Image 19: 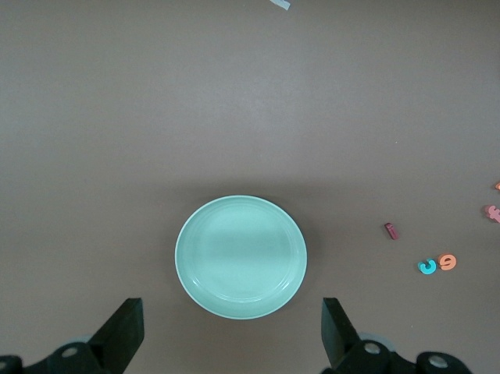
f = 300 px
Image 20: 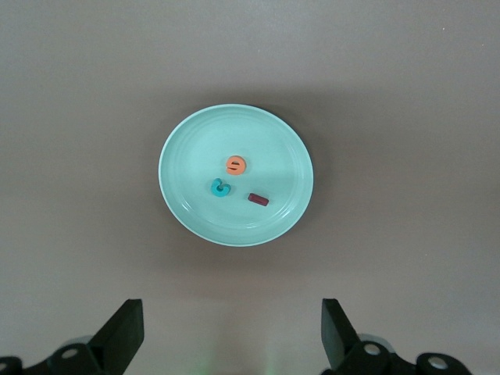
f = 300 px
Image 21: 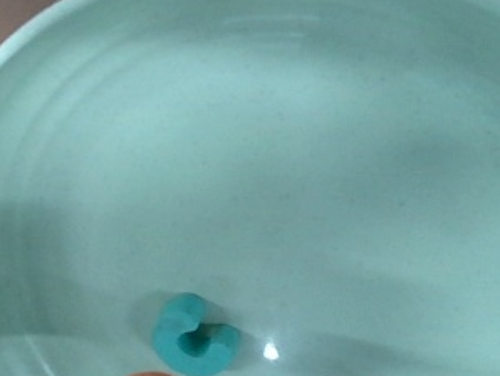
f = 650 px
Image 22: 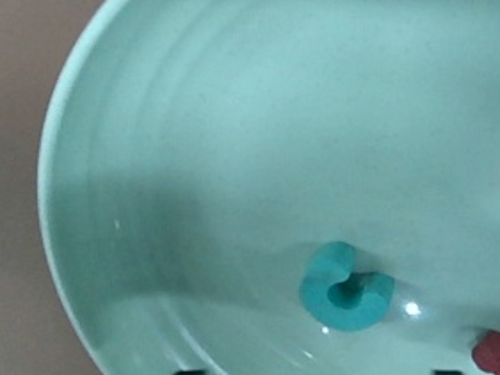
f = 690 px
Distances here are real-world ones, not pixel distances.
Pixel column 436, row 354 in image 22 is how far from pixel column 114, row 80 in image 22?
Close to 4.6in.

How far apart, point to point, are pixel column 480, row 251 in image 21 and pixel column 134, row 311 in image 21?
Looks like 3.9in.

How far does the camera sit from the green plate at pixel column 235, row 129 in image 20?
About 15.0in.

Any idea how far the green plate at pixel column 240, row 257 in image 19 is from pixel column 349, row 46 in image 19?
Close to 13.8in.

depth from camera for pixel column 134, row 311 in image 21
About 7.7in from the camera.

